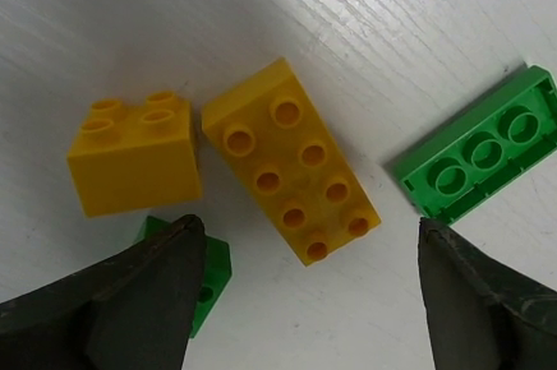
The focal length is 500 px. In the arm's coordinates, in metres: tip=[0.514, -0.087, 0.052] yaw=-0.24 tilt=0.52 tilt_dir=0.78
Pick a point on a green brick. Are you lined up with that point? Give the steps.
Green brick: pixel (511, 128)
Going straight down, the gripper lands at: (299, 207)
Gap right in the image ~ 0.084 m
Gap up in the image ~ 0.013 m
Image right, in the arm's axes = (cos(yaw), sin(yaw)) = (cos(-0.24), sin(-0.24)) = (0.971, -0.238)
Image up, in the arm's axes = (-sin(yaw), cos(yaw)) = (0.238, 0.971)
Move = gap right * image right + gap up * image up = 0.084 * (0.971, -0.238) + 0.013 * (0.238, 0.971) = (0.085, -0.007) m
Target = tip + move = (0.514, -0.087) + (0.085, -0.007) = (0.599, -0.094) m
Distance to move = sqrt(0.085**2 + (-0.007)**2) = 0.085 m
Lined up (within 0.02 m)? 0.085 >= 0.02, so no
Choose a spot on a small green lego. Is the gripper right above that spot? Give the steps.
Small green lego: pixel (216, 259)
Going straight down, the gripper lands at: (299, 207)
Gap right in the image ~ -0.027 m
Gap up in the image ~ -0.023 m
Image right, in the arm's axes = (cos(yaw), sin(yaw)) = (cos(-0.24), sin(-0.24)) = (0.971, -0.238)
Image up, in the arm's axes = (-sin(yaw), cos(yaw)) = (0.238, 0.971)
Move = gap right * image right + gap up * image up = -0.027 * (0.971, -0.238) + (-0.023) * (0.238, 0.971) = (-0.032, -0.016) m
Target = tip + move = (0.514, -0.087) + (-0.032, -0.016) = (0.482, -0.103) m
Distance to move = sqrt((-0.032)**2 + (-0.016)**2) = 0.036 m
Lined up (within 0.02 m)? 0.036 >= 0.02, so no
